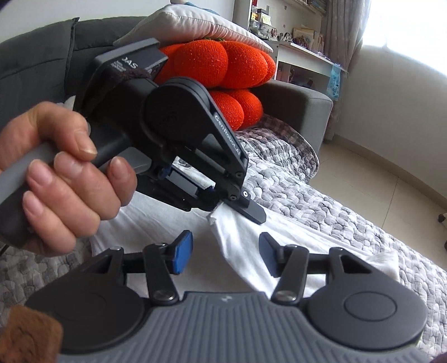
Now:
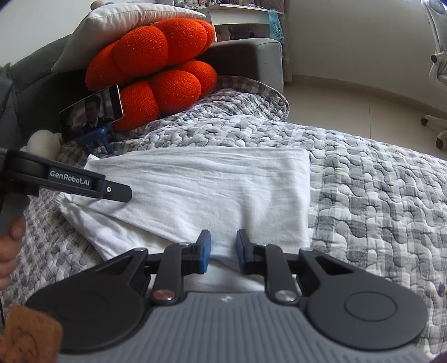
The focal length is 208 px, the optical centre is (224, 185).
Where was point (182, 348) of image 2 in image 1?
on the gripper
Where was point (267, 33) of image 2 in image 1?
[324, 85]
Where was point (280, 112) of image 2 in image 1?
[308, 170]
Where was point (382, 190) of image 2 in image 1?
hidden
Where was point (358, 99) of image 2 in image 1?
[387, 178]
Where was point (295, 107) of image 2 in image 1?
[326, 166]
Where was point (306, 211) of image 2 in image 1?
hidden
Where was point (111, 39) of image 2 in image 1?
[177, 39]
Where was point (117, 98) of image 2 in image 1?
hidden
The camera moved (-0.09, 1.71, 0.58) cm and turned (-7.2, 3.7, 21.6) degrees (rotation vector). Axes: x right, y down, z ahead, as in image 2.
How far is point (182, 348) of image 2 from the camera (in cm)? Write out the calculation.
Match in image 1: it moves with the camera, so can't triangulate
Estimated depth ~ 3.6 cm
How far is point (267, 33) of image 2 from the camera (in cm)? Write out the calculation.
Match in image 1: (324, 85)
Lens distortion: too large to triangulate
Estimated depth ~ 135.9 cm
